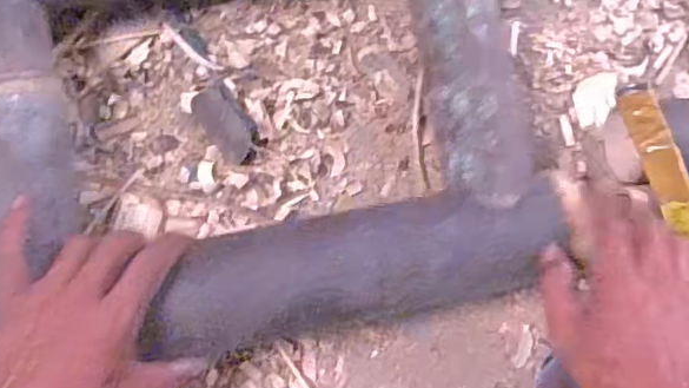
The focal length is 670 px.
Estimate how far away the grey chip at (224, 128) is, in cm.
52.5
